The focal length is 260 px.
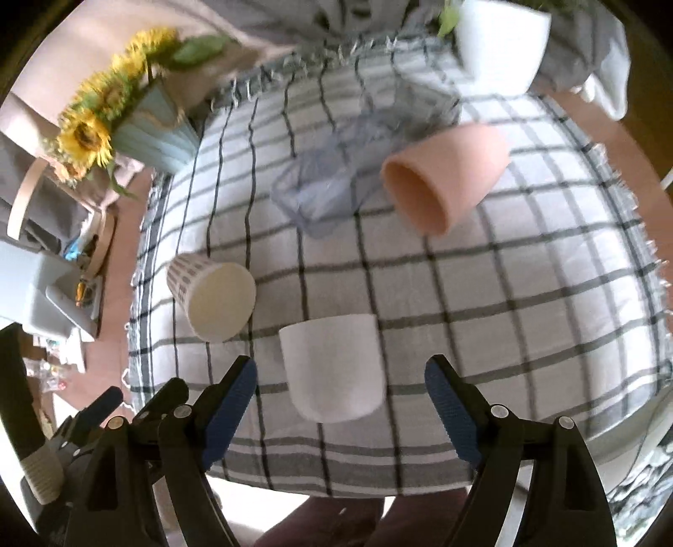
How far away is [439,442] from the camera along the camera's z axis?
16.5 cm

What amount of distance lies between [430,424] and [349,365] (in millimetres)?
90

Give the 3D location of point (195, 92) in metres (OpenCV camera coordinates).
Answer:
(-0.276, -0.375, 0.328)

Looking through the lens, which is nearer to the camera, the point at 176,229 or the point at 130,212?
the point at 176,229

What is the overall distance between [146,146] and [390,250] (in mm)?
406

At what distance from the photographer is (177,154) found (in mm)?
339

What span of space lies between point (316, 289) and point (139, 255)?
1.105 feet

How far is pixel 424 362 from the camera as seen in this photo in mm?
186

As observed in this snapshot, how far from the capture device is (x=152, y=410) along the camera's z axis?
105mm

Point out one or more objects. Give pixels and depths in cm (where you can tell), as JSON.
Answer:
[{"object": "clear plastic cup", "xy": [324, 189]}, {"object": "white cup", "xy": [332, 368], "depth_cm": 14.6}, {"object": "pink cup", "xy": [442, 177], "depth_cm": 15.0}]

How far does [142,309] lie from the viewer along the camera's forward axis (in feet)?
0.976

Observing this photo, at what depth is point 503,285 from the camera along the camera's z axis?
0.600 feet

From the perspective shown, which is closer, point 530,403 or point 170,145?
point 530,403

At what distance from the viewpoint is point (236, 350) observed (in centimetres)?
23.5

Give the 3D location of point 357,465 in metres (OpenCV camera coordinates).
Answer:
(0.014, 0.144, 0.176)

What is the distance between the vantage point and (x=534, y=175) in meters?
0.195

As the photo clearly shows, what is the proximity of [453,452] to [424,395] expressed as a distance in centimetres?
5.6

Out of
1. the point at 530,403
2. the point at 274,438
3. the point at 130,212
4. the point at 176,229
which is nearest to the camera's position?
the point at 530,403
